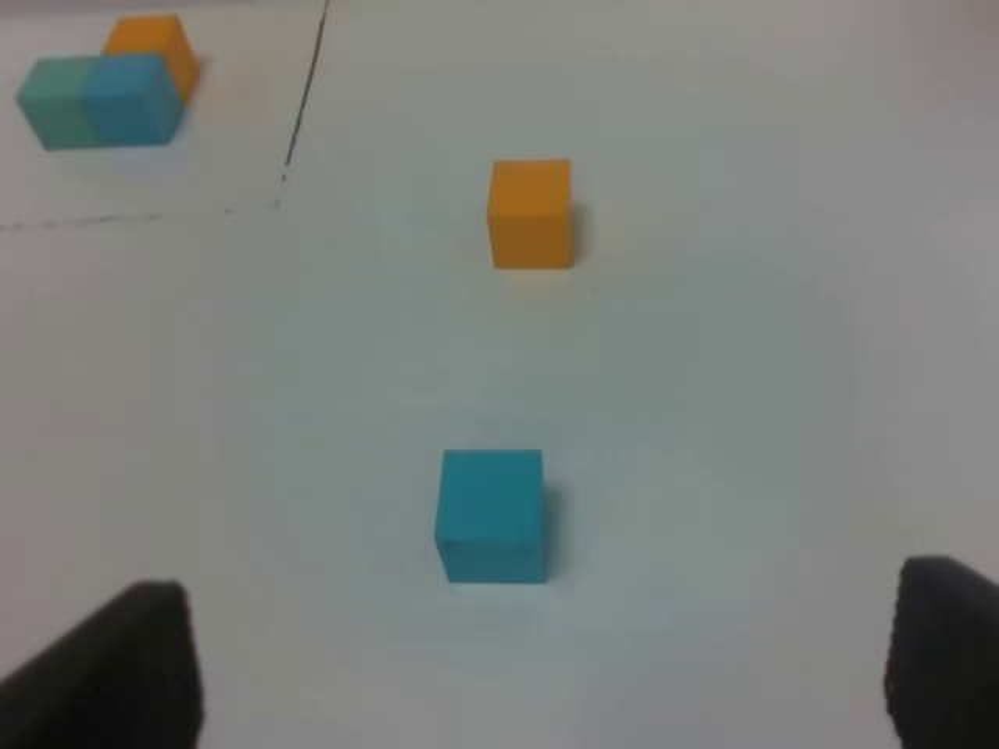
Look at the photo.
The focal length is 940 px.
The orange block at (x=531, y=212) is located 37 centimetres from the end effector's fingertips.
For the fingertips to be even with the blue block at (x=492, y=517), the arm must advance 22 centimetres.
